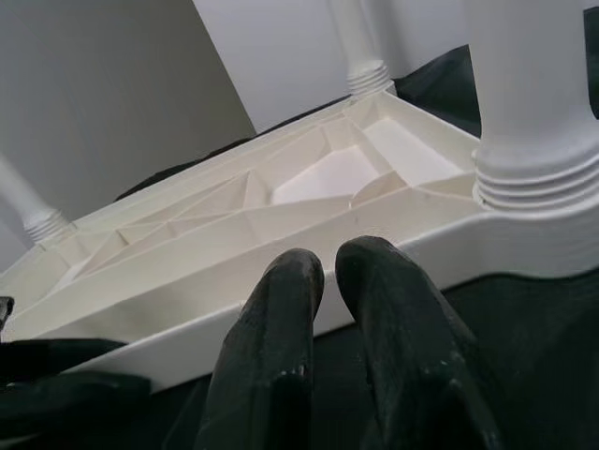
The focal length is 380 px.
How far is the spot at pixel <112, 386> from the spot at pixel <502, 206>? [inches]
The distance is about 7.6 inches.
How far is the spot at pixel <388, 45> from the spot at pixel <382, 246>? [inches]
The distance is about 17.4 inches.
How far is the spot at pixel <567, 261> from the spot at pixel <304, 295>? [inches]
The distance is about 5.1 inches.
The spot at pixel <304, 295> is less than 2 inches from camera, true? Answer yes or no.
No
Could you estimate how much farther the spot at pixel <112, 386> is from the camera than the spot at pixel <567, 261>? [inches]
1.2 inches, approximately.
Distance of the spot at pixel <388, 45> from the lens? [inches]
The spot at pixel <388, 45> sits about 18.1 inches away.
